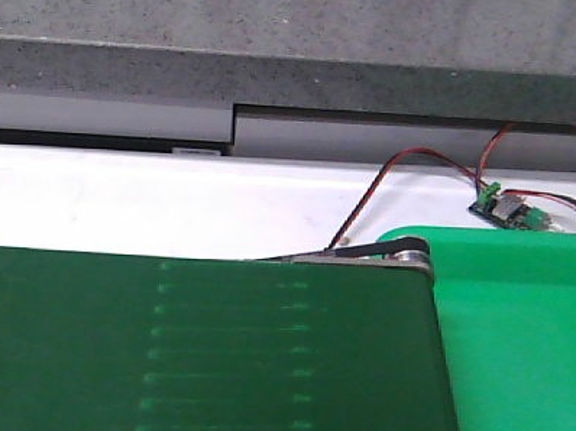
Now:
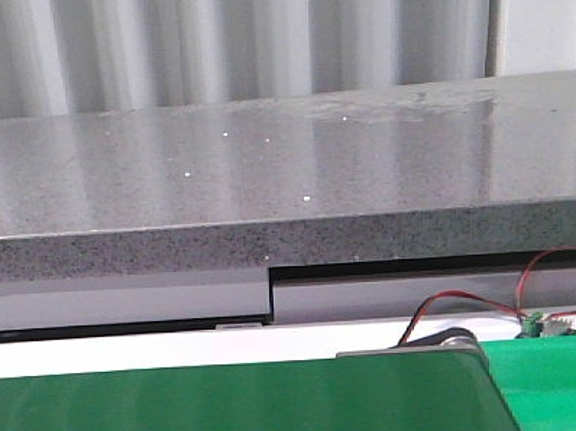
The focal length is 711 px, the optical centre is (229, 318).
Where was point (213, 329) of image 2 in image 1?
[169, 152]
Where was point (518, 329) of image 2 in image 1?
[474, 196]
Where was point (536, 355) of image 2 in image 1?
[482, 248]
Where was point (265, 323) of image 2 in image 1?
[224, 152]
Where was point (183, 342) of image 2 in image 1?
[137, 168]
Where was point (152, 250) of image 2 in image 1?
[109, 69]
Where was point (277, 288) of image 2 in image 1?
[240, 118]
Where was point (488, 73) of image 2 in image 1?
out of view
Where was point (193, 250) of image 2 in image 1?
[155, 75]
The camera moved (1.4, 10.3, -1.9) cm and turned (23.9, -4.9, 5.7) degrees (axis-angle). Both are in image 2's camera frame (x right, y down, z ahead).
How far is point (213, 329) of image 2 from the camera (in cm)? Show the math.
Match in image 1: (169, 152)
Lens distortion: small
With the camera's turn undone = (169, 152) rotated by (-23.9, 4.9, -5.7) degrees = (230, 457)
Disparity in y = 457 - 329 = 128 px
Pixels from centre = 457 - 318 = 139 px
Depth = (focal length * move down - pixels from centre * move ahead) / disparity = (711 * 10.3 - 139 * (-1.9)) / 128 = (7323.3 - (-264.1)) / 128 = 7587.4 / 128 = 59.3 cm
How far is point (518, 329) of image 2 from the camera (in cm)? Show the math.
Match in image 1: (474, 196)
Lens distortion: small
With the camera's turn undone = (474, 196) rotated by (-23.9, 4.9, -5.7) degrees = (549, 470)
Disparity in y = 470 - 329 = 141 px
Pixels from centre = 470 - 318 = 152 px
Depth = (focal length * move down - pixels from centre * move ahead) / disparity = (711 * 10.3 - 152 * (-1.9)) / 141 = (7323.3 - (-288.8)) / 141 = 7612.1 / 141 = 54.0 cm
